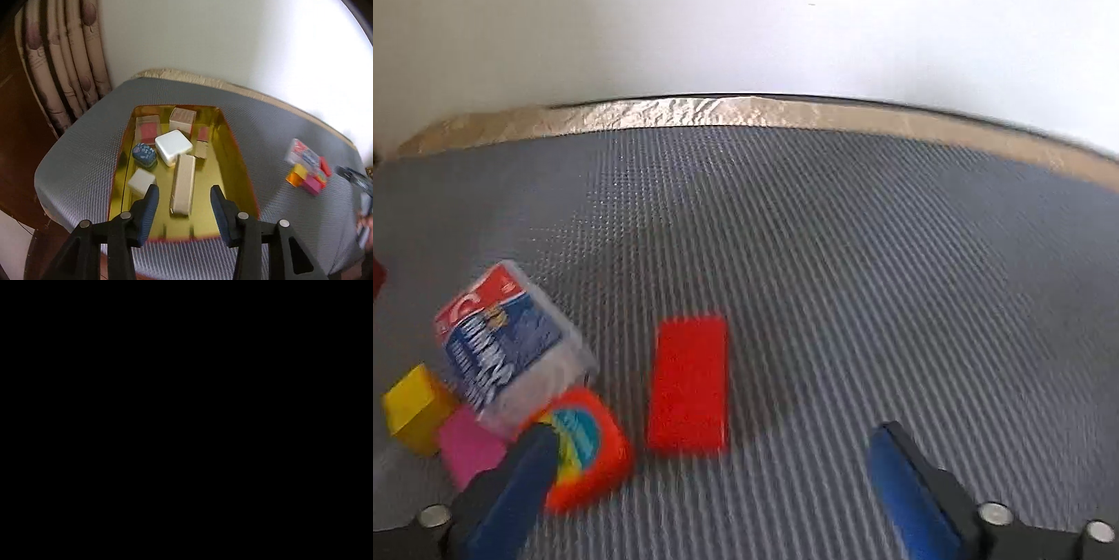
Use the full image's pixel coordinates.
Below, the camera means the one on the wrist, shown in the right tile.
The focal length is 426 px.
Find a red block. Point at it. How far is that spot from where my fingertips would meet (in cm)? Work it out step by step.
Where the fingertips would meet: pixel (716, 431), depth ~ 12.9 cm
Red block: pixel (688, 385), depth ~ 17.0 cm
Forward = object depth - fingertip depth = 17.0 - 12.9 = 4.1 cm
Right of the fingertips ~ -1.1 cm
Down from the fingertips ~ -0.8 cm
Straight-line distance = sqrt(forward**2 + right**2 + down**2) = sqrt(4.1**2 + (-1.1)**2 + (-0.8)**2) = 4.3 cm
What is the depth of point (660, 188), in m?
0.282
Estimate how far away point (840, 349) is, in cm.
18.1
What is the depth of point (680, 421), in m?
0.161
